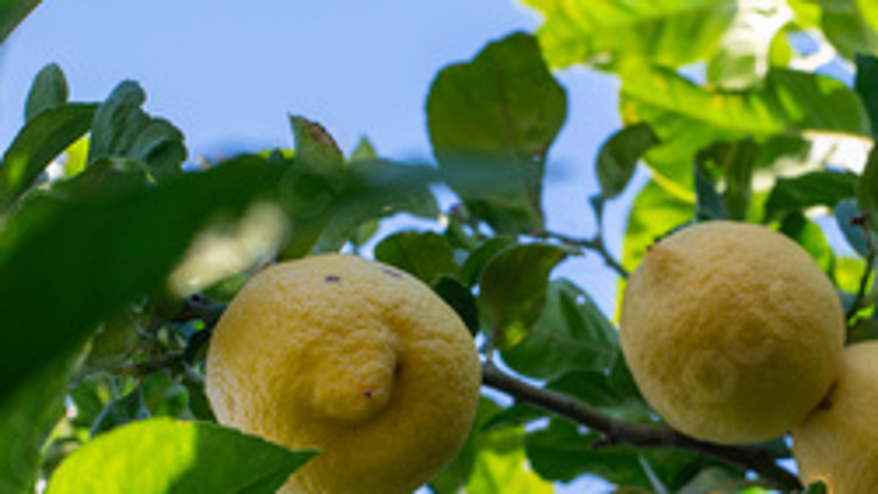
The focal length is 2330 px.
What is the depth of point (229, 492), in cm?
50.9
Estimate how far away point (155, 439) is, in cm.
50.5
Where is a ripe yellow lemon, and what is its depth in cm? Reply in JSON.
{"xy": [348, 376], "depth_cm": 61.5}
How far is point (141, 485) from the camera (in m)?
0.50
